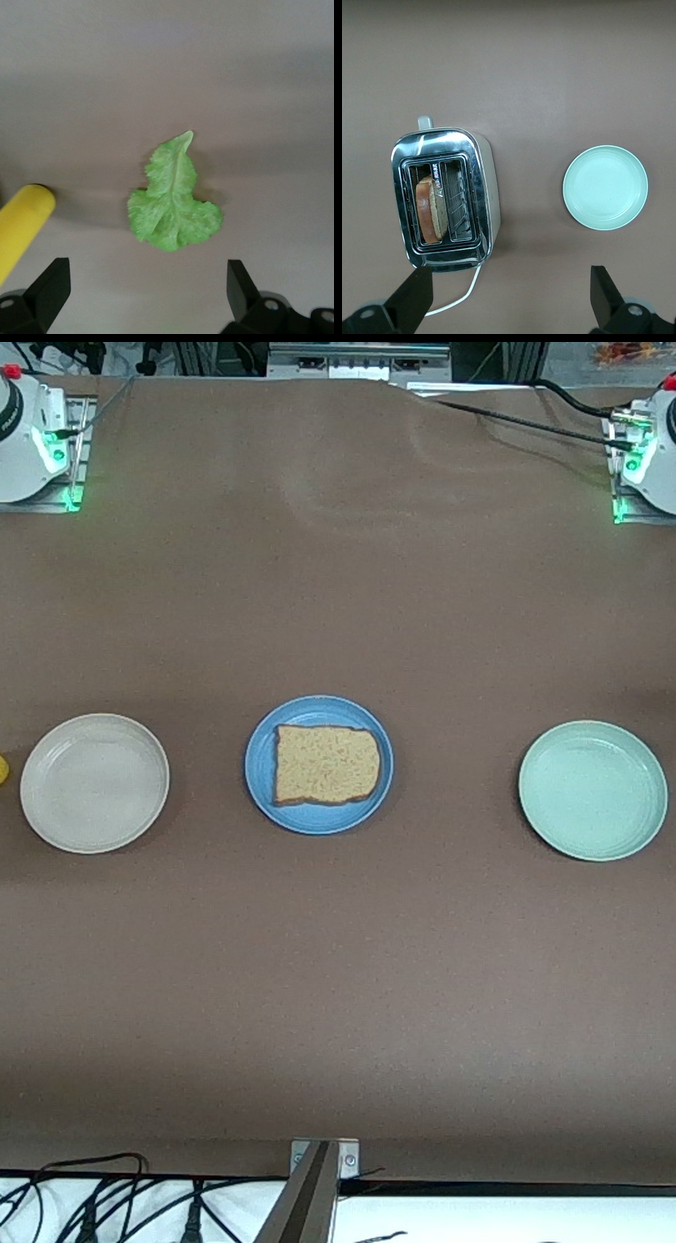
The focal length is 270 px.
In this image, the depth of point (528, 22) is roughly 610 millimetres.
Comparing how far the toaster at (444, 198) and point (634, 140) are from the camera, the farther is point (634, 140).
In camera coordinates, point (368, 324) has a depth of 101 millimetres.
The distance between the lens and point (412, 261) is 475 millimetres.
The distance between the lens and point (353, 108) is 647 millimetres.
